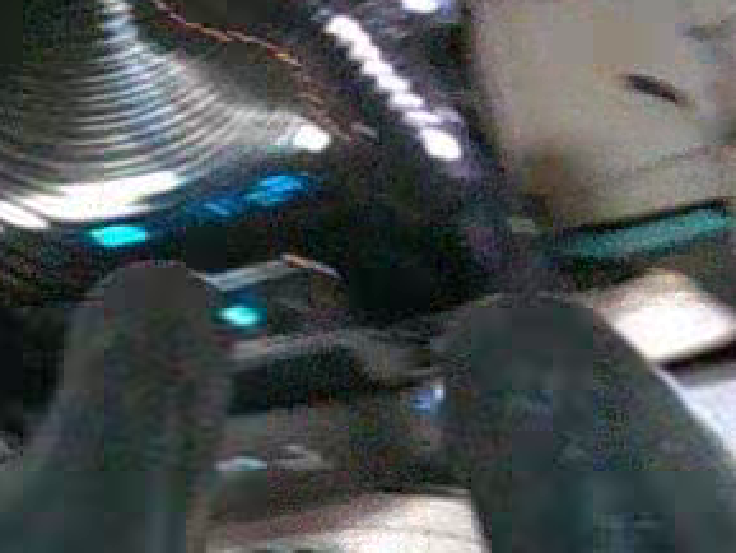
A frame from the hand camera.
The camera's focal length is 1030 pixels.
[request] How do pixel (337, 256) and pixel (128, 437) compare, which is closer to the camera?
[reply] pixel (128, 437)
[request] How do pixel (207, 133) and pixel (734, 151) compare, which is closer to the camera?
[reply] pixel (207, 133)
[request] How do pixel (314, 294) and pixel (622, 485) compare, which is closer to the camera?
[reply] pixel (622, 485)
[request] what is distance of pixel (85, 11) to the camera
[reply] 0.69 meters
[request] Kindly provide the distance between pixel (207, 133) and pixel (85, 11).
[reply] 0.12 meters
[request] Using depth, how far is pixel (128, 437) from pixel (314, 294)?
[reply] 0.65 meters
